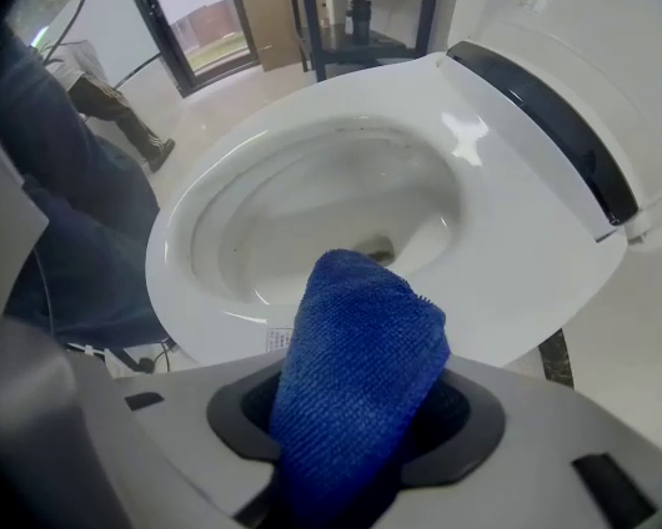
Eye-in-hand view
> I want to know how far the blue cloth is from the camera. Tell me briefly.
About 53 mm from the camera.
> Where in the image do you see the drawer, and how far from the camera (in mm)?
I can't spot any drawer.
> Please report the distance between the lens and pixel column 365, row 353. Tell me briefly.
55 mm or so.
